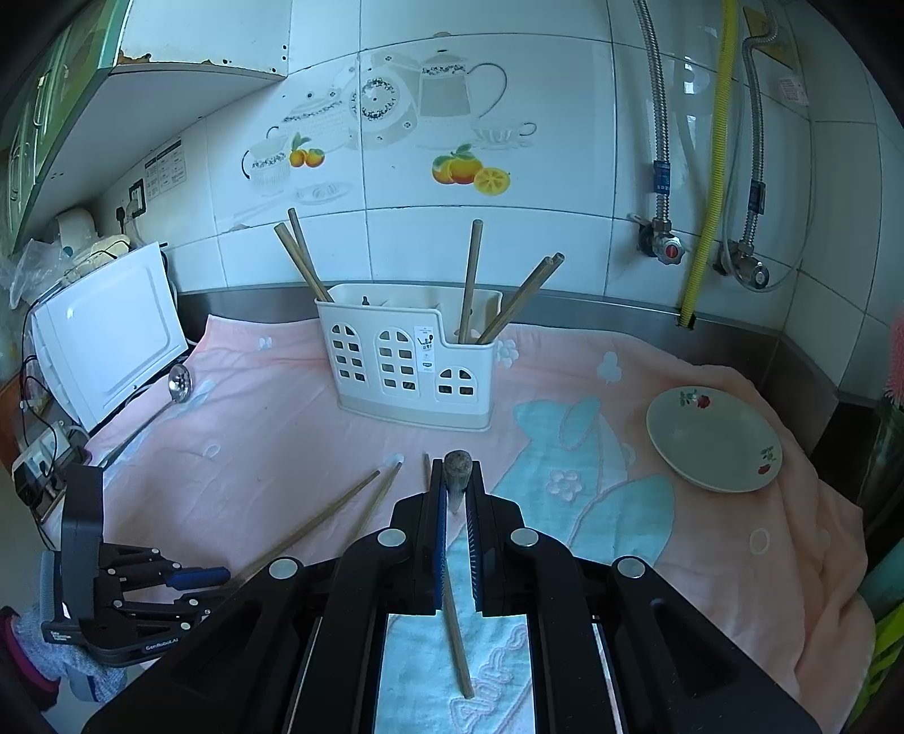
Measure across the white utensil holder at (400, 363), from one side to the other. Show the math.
True size ≈ 15.5 cm
Edges: (400, 421), (408, 285)
Size in pixels = √((408 − 400)² + (421 − 285)²) = 136 px
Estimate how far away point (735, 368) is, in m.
0.385
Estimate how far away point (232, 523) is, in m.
0.268
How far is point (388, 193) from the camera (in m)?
0.413
